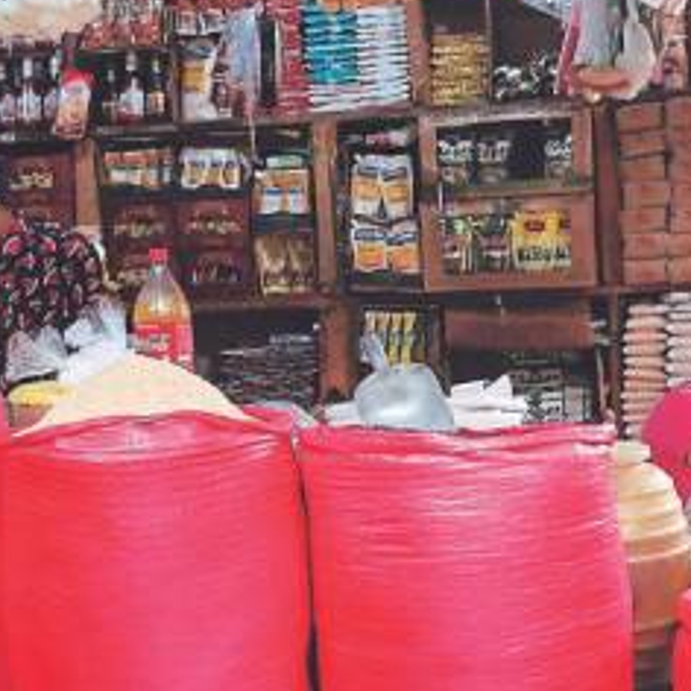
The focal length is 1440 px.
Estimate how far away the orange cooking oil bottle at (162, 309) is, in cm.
297.3
